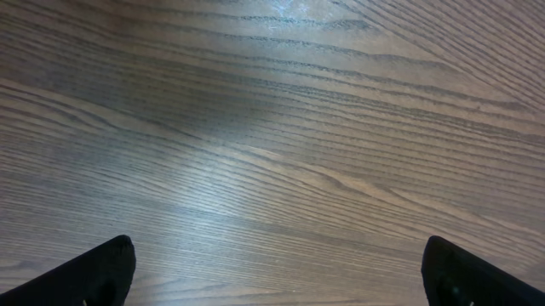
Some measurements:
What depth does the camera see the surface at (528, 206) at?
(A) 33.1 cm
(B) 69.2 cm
A

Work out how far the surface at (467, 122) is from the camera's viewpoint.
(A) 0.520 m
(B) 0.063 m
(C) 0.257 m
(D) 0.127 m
C

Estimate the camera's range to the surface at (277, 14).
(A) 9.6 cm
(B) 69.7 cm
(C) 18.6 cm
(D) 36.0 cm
C

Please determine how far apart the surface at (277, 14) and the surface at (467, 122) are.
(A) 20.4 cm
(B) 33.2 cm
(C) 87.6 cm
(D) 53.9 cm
A

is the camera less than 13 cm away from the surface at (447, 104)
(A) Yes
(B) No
B

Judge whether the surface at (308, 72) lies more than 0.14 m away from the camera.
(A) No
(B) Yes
B

